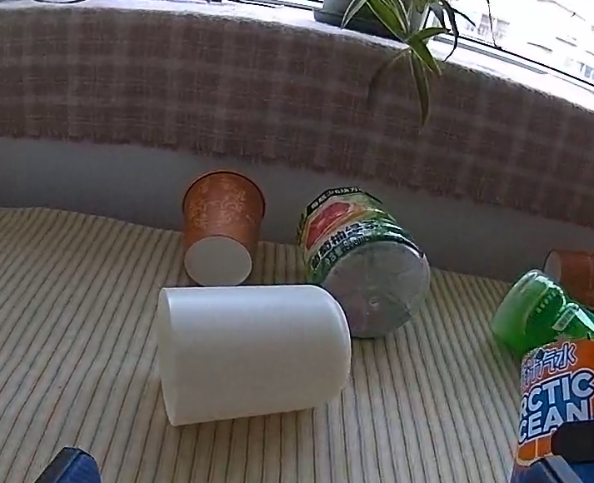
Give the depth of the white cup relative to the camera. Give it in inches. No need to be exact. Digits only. 10
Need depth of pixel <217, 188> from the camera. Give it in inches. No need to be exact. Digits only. 16
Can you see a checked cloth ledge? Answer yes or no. Yes
